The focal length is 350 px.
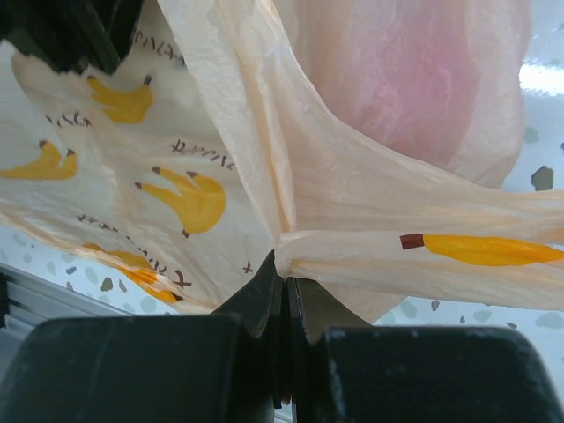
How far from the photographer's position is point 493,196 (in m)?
0.17

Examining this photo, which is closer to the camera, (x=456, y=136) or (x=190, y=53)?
(x=190, y=53)

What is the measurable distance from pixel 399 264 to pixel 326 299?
0.148 feet

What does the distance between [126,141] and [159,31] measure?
0.08 meters

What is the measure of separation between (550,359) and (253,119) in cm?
24.0

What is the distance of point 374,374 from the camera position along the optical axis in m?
0.03

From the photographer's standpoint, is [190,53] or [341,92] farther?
[341,92]

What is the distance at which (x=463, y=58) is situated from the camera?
0.630ft

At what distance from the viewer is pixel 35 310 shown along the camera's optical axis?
1.253 feet

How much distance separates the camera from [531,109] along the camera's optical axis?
0.632ft

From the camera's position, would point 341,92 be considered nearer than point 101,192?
Yes

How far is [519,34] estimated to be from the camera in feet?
0.60

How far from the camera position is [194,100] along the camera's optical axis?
23.8 centimetres

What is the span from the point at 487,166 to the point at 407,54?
0.260 ft

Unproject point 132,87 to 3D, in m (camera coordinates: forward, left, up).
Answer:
(0.246, 0.112, 0.093)

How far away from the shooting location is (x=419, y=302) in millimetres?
241

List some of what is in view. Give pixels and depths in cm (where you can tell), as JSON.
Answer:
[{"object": "film", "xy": [424, 89]}, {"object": "bag", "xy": [352, 239], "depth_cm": 12.4}]

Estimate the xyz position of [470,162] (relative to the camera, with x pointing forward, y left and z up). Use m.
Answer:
(0.200, -0.105, 0.032)
